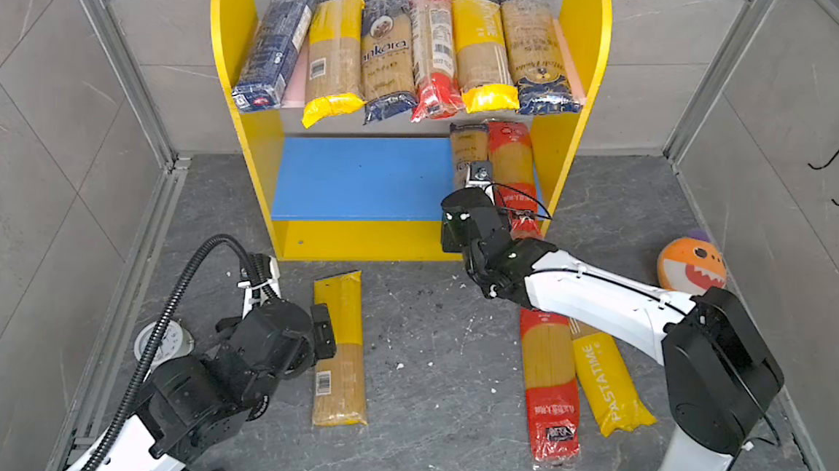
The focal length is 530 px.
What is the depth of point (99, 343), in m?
0.992
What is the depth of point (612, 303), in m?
0.546
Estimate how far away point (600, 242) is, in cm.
108.3
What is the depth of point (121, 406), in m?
0.450
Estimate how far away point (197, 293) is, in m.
1.008
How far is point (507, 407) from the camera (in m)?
0.869
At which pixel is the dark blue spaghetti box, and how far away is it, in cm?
(273, 37), 75.1 cm
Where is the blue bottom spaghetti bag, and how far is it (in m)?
(544, 84), 0.701 m
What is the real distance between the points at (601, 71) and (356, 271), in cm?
56.4
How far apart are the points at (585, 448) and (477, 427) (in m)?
0.167
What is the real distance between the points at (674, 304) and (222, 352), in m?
0.443
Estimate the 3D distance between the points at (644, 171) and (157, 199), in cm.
111.3
